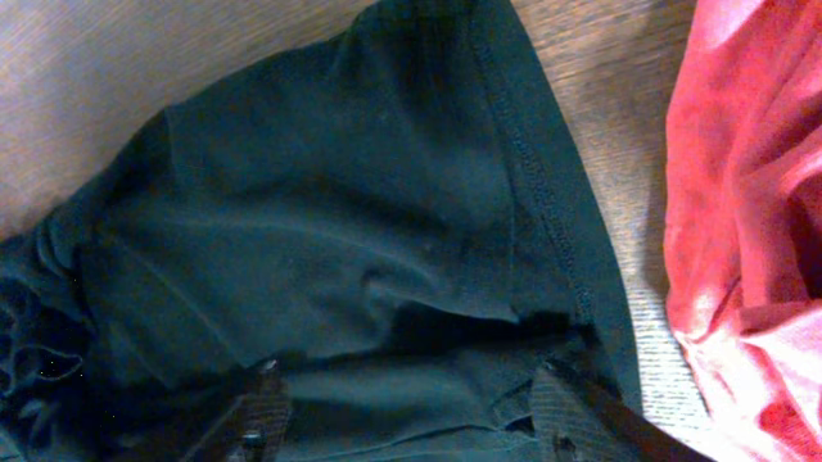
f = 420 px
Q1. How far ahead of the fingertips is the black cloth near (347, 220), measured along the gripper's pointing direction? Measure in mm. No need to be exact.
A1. 107 mm

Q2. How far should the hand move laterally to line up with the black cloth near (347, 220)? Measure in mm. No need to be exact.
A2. 28 mm to the left

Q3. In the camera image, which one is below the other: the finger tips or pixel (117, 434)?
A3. pixel (117, 434)

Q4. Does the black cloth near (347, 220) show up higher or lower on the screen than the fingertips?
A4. higher

